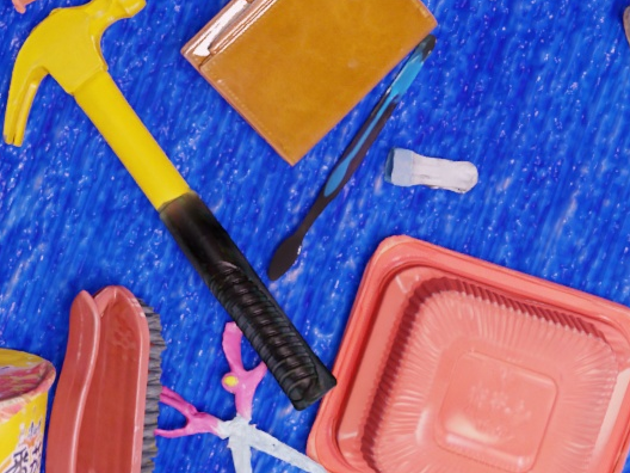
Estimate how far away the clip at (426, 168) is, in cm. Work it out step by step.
Edges: (386, 163), (478, 182)
Physical size parallel to the image plane ≈ 5.9 cm
Size in pixels = √((478 - 386)² + (182 - 163)²) = 94 px
Focal length ≈ 1090 px
Depth = focal length × physical size / size in pixels = 1090 × 5.9 / 94 = 68.4 cm
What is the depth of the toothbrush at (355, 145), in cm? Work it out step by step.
Edges: (433, 34), (270, 278)
Physical size parallel to the image plane ≈ 18.9 cm
Size in pixels = √((433 - 270)² + (278 - 34)²) = 293 px
Depth = focal length × physical size / size in pixels = 1090 × 18.9 / 293 = 70.3 cm
